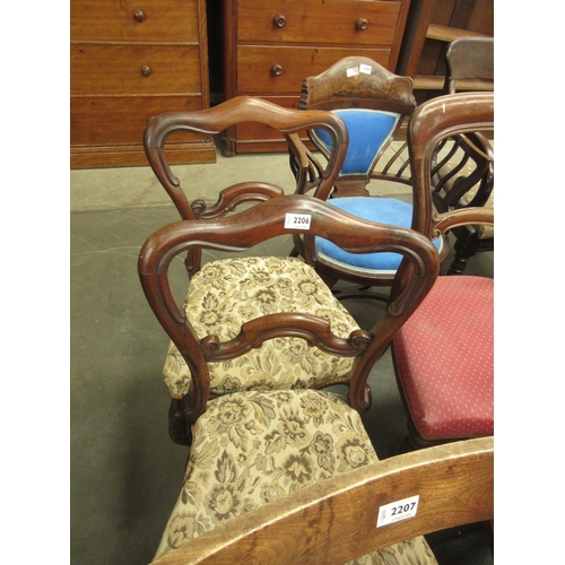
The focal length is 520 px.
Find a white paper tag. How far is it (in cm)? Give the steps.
Position in the image: (398, 511)
Edge pixels: (376, 521), (419, 498)
Apparent size = sqrt((419 - 376)**2 + (521 - 498)**2) = 49 px
Actual size ~ 5.3 cm
Distance from the camera = focal length * actual size / apparent size = 520 * 5.3 / 49 = 56.2 cm
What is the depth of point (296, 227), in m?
0.737
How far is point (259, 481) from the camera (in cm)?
84.2
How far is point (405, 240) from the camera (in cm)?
75.9
